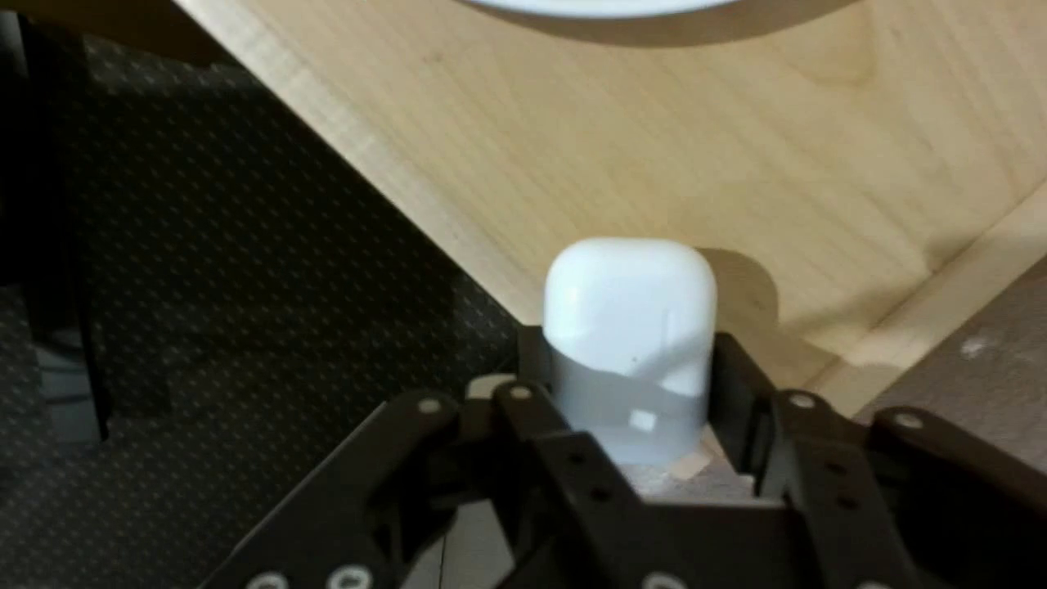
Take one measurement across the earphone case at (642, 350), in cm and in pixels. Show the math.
True span ≈ 4.1 cm
Edge pixels: (548, 345), (711, 355)
Span in the image = √((711 − 548)² + (355 − 345)²) = 163 px
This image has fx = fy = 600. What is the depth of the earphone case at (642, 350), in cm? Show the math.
Depth = focal length × true span / span in the image = 600 × 4.1 / 163 = 15.1 cm
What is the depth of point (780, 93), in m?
0.18
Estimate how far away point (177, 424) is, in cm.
100.3
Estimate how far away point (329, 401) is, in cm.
101.2
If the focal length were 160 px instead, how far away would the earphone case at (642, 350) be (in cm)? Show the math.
Depth = focal length × true span / span in the image = 160 × 4.1 / 163 = 4.0 cm
